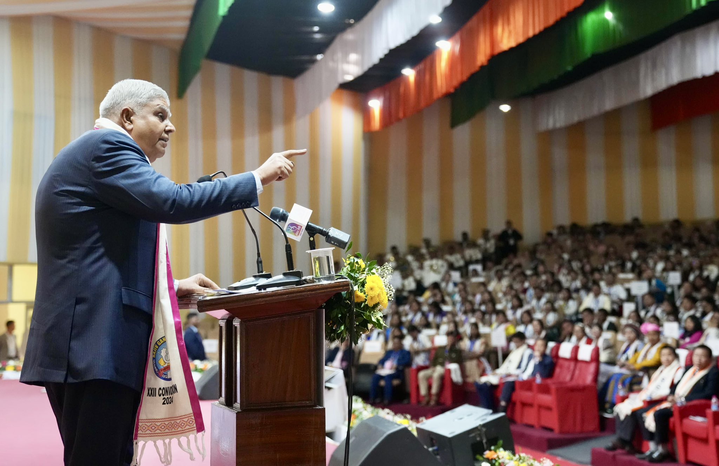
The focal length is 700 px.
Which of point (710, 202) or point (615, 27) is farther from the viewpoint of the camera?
point (710, 202)

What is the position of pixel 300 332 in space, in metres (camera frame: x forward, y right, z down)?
(1.83, -0.15, 0.26)

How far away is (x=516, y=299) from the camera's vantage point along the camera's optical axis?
963 cm

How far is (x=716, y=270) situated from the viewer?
30.8 feet

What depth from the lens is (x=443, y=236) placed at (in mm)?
14805

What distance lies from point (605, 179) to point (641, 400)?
927 cm

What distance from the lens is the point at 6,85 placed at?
8930 millimetres

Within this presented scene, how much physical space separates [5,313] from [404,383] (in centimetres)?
530

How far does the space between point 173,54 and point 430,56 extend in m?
3.91

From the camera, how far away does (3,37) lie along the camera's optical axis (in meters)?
8.91

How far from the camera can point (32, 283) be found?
355 inches

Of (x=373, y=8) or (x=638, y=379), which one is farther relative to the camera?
(x=373, y=8)

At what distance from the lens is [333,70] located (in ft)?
32.0

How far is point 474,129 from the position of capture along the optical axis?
1473 cm

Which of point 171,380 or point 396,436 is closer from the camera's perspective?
point 171,380

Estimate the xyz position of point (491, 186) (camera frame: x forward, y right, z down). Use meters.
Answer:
(14.71, 2.79, -0.98)

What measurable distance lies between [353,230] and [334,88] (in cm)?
367

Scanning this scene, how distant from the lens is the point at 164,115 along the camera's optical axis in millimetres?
1621

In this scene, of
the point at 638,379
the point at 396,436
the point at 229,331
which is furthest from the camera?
the point at 638,379

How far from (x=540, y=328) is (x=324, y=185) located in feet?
19.3

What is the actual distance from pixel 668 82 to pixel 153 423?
30.3 feet

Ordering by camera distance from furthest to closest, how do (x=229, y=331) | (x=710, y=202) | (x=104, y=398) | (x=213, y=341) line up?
(x=710, y=202), (x=213, y=341), (x=229, y=331), (x=104, y=398)

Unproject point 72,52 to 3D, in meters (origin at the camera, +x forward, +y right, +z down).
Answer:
(9.43, -3.89, -2.44)
